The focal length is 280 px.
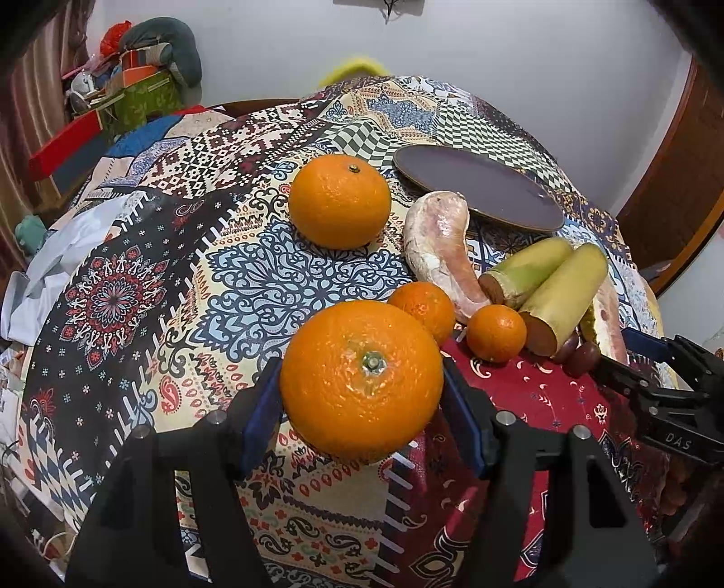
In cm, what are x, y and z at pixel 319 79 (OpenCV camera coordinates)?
(-22.4, -108.5, 110.5)

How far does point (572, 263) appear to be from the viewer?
15.6cm

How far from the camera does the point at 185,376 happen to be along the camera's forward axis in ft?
0.338

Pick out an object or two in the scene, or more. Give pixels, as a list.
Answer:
- patterned tablecloth (113, 289)

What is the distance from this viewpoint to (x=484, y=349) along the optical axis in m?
0.132

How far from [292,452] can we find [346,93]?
454mm

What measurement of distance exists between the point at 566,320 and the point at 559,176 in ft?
1.379

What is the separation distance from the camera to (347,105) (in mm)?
354

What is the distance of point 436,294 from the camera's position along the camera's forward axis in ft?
0.442

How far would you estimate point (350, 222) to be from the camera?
157 mm

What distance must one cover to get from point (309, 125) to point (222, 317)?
27.1 cm

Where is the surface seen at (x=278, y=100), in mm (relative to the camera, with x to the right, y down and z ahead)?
(-270, -615, 709)

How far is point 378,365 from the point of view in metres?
0.087

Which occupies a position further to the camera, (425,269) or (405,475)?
(425,269)

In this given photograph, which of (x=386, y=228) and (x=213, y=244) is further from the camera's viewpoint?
(x=386, y=228)

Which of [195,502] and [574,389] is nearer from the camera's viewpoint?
[195,502]

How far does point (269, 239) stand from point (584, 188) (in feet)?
7.538

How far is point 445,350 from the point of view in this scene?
146mm
